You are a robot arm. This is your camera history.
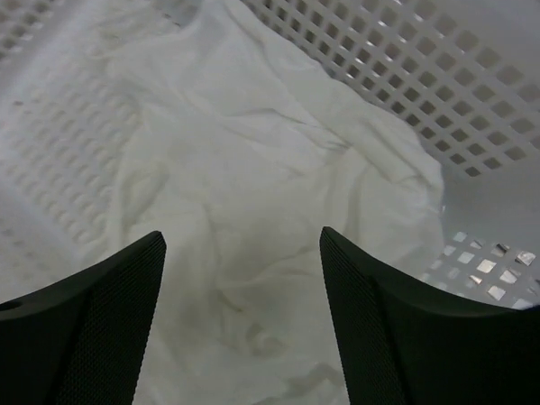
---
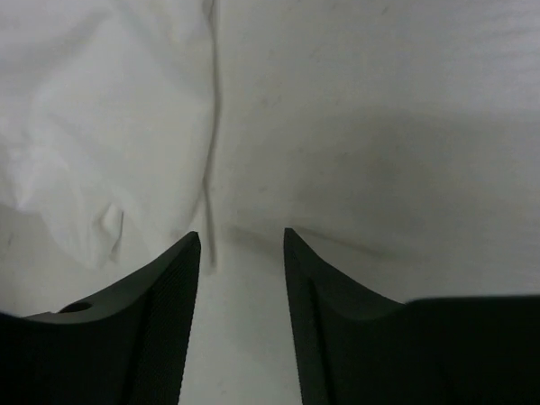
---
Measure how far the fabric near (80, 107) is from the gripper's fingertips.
16.0 cm
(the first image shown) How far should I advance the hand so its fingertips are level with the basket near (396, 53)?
8.2 cm
